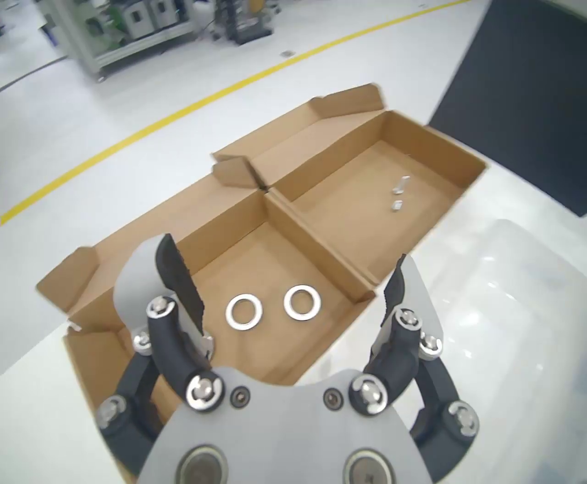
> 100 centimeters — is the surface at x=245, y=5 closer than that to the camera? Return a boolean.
False
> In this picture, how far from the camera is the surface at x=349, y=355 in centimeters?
28.6 centimeters
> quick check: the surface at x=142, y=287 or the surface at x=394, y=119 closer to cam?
The surface at x=142, y=287
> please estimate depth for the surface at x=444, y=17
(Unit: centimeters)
284.8 centimeters
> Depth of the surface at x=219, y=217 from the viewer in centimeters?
32.7 centimeters
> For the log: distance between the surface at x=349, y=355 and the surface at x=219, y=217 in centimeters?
26.4 centimeters
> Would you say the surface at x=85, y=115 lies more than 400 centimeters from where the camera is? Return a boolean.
False
